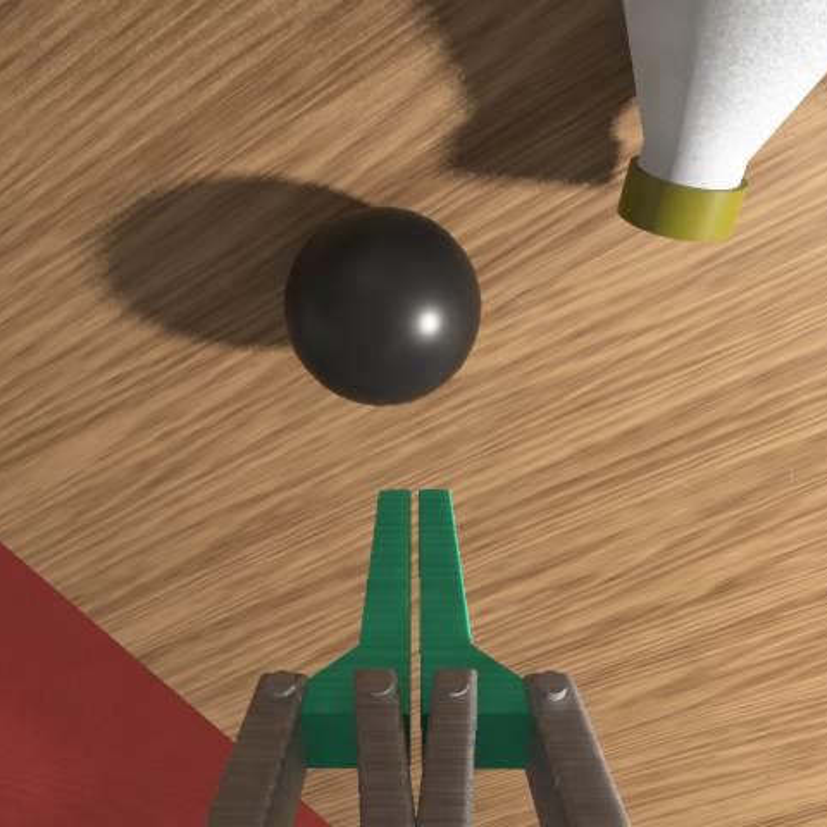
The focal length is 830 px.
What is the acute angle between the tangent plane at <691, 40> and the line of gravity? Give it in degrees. 48 degrees
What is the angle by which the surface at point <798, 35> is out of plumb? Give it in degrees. 64 degrees
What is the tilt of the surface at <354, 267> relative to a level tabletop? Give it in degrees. 50 degrees
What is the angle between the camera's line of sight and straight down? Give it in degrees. 34 degrees
